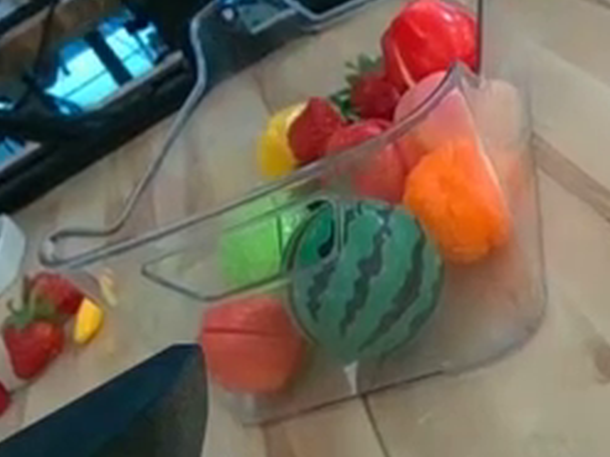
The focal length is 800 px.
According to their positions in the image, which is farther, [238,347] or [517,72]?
[517,72]

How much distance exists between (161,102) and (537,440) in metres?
0.557

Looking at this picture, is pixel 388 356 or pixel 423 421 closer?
pixel 423 421

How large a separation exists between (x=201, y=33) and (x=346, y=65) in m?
0.179

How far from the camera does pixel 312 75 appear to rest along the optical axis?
24.50 inches

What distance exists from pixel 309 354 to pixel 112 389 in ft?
0.775

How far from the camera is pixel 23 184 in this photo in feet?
2.440

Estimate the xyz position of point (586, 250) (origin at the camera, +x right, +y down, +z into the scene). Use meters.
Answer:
(0.112, 0.009, 0.310)

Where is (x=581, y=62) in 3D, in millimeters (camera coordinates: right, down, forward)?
(150, -90, 424)

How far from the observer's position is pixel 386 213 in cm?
29.6

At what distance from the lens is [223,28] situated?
2.443ft

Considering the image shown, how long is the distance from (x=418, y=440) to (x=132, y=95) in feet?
1.820

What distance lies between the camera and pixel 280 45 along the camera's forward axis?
2.374ft

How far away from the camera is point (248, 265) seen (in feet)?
1.030

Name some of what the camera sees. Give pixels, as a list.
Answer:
- clear tupperware (505, 282)

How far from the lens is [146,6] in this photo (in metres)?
0.673

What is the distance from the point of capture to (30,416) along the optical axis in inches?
17.44
